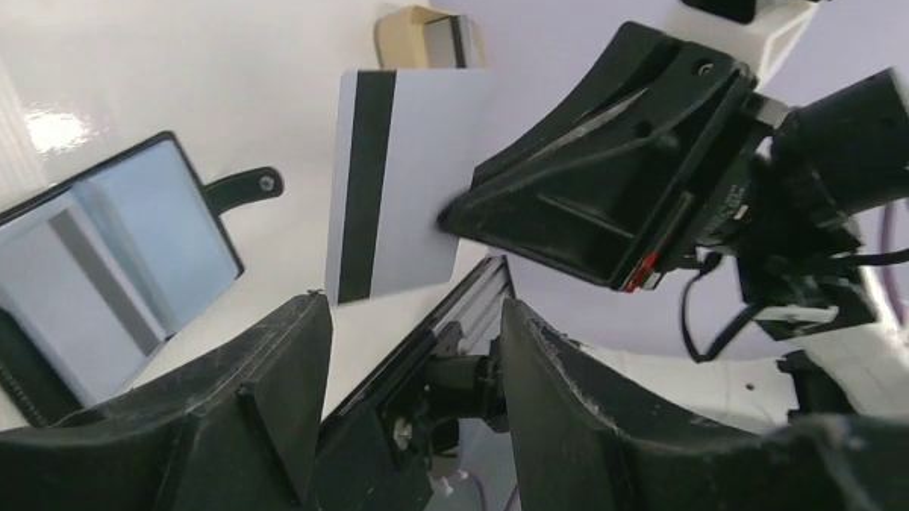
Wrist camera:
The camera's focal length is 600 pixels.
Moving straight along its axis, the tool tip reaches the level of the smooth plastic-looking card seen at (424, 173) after 63 millimeters.
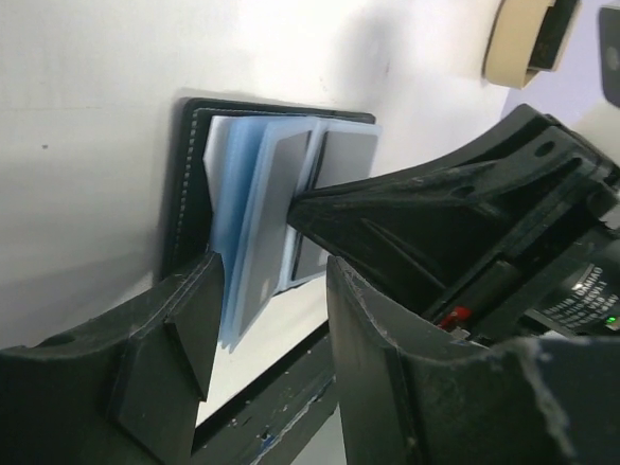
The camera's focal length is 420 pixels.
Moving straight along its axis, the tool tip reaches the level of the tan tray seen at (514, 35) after 337 millimeters.
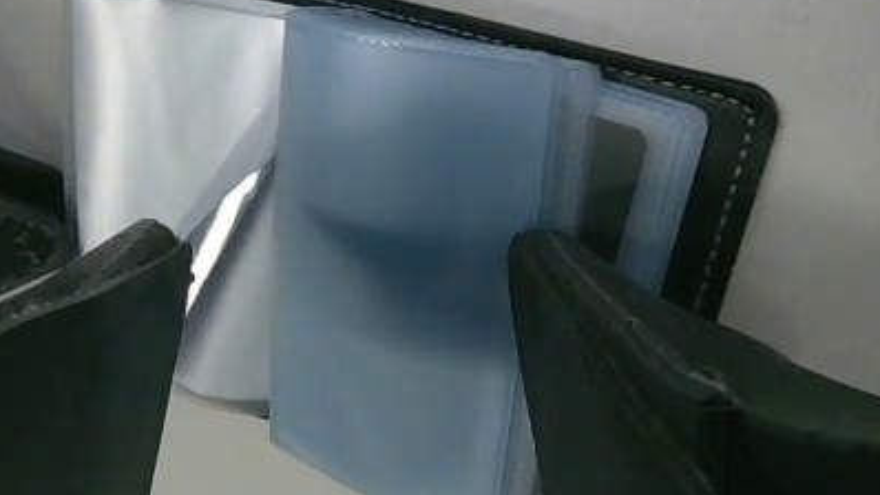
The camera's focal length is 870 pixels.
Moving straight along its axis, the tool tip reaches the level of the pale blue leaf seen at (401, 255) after 5 millimeters.
